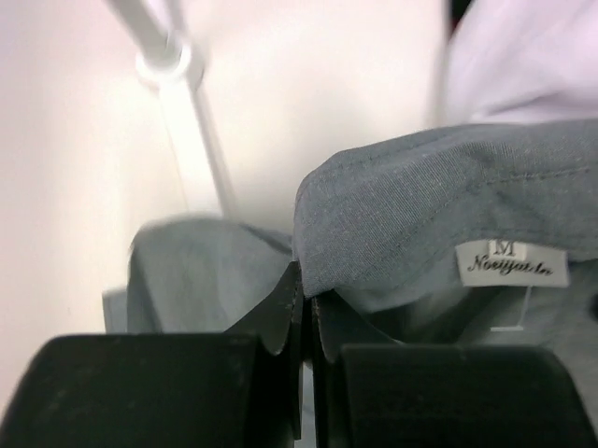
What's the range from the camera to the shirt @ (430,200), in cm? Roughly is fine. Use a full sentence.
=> Measured from the camera, the shirt @ (430,200) is 11 cm away.
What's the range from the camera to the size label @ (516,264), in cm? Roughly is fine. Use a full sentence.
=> Measured from the camera, the size label @ (516,264) is 13 cm away.
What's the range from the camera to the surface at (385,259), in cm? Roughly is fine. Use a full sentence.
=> Measured from the camera, the surface at (385,259) is 11 cm away.
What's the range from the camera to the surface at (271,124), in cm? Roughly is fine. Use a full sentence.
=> Measured from the camera, the surface at (271,124) is 35 cm away.
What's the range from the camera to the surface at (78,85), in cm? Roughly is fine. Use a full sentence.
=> Measured from the camera, the surface at (78,85) is 38 cm away.
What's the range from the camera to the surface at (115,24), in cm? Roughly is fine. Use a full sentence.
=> Measured from the camera, the surface at (115,24) is 39 cm away.
